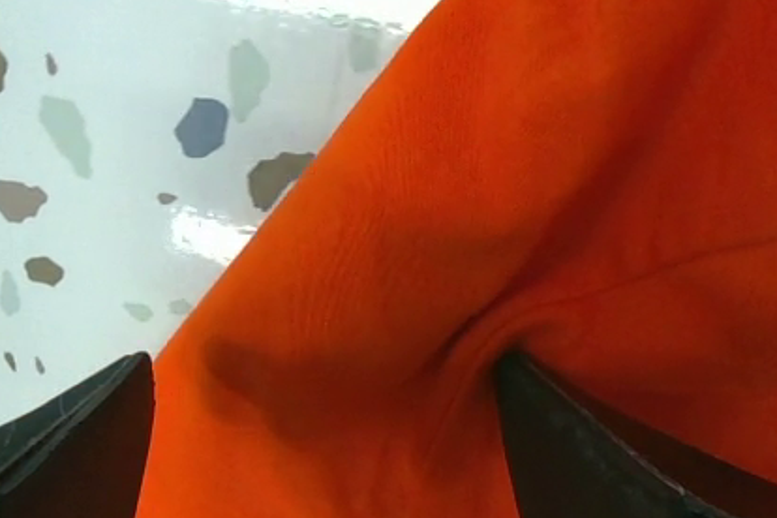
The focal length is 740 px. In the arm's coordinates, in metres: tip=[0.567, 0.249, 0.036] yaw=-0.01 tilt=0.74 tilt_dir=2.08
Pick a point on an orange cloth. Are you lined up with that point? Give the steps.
Orange cloth: at (631, 166)
Spot straight below the gripper: (325, 364)
Offset right in the image ≈ 0.054 m
Offset up in the image ≈ 0.042 m
Image right, in the arm's axes = (cos(yaw), sin(yaw)) = (cos(-0.01), sin(-0.01)) = (1.000, -0.010)
Image up, in the arm's axes = (-sin(yaw), cos(yaw)) = (0.010, 1.000)
Move = offset right × image right + offset up × image up = 0.054 × (1.000, -0.010) + 0.042 × (0.010, 1.000) = (0.054, 0.041) m
New position = tip + move = (0.567, 0.249) + (0.054, 0.041) = (0.621, 0.290) m
Length of the move = √(0.054² + 0.041²) = 0.068 m
Lined up (within 0.02 m)? 0.068 ≥ 0.02, so no
